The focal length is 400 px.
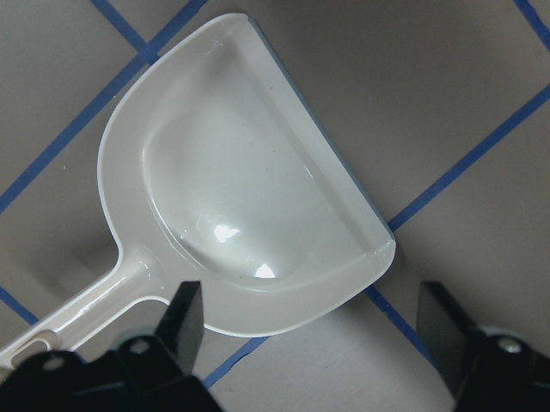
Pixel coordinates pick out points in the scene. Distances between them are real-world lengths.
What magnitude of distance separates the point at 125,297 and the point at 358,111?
234 millimetres

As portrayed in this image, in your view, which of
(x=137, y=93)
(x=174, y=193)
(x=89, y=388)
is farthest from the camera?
(x=174, y=193)

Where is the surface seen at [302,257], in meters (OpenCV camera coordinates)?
(0.020, 0.044, 0.331)

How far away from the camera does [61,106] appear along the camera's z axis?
1.063ft

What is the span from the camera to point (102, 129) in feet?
1.06

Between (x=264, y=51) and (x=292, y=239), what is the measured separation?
14.9 cm

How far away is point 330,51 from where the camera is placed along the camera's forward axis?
0.32m

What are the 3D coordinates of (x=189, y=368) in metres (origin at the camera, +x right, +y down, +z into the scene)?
(-0.029, 0.052, 0.127)

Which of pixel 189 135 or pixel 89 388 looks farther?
pixel 189 135

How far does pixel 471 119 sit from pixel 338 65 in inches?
4.67

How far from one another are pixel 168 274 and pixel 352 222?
15.3cm

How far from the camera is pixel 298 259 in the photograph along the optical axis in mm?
332

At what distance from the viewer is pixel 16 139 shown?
328 mm

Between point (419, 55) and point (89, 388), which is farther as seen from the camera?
point (419, 55)

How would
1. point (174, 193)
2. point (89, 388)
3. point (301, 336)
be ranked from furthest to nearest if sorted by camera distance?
point (301, 336), point (174, 193), point (89, 388)

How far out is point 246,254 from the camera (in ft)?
1.09

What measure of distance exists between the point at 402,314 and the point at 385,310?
1.6cm

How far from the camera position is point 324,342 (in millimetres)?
355

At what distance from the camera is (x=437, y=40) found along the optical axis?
317 millimetres

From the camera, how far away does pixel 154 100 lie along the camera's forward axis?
1.005 feet

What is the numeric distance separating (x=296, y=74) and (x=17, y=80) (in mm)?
227

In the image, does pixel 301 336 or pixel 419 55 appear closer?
pixel 419 55

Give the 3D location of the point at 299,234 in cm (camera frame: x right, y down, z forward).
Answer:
(1.7, 2.4, 32.8)
